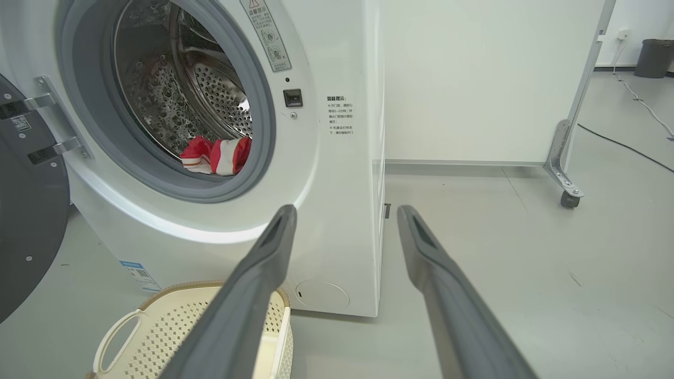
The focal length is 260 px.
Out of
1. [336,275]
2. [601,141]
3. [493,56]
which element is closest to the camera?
[336,275]

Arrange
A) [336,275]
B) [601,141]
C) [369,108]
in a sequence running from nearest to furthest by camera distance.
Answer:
[369,108], [336,275], [601,141]

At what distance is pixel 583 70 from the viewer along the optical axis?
2.256ft

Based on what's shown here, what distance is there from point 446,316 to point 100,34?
1.708ft

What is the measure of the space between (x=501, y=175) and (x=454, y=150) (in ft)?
0.73

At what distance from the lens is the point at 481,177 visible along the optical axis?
949 mm

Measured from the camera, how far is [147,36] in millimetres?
538

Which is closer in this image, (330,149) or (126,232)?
(330,149)

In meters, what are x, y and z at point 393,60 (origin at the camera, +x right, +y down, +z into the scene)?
(0.176, -0.382, 0.778)

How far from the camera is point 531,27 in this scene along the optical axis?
65.9 centimetres

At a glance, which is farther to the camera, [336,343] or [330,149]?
[336,343]

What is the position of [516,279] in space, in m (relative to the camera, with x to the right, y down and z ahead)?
(0.423, 0.216, 0.591)

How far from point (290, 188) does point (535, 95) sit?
81.1 cm

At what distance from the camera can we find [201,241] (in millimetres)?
461

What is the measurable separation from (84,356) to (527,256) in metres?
1.04

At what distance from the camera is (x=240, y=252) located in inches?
17.97

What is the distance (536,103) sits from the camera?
0.77 metres

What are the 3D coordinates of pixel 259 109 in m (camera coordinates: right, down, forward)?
(-0.093, -0.096, 0.319)

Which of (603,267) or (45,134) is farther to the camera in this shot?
(603,267)

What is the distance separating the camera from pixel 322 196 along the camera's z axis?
35.9cm

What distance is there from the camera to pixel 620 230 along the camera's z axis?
2.212 feet

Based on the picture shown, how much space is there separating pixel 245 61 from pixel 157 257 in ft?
1.46

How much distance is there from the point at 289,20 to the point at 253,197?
0.25 metres
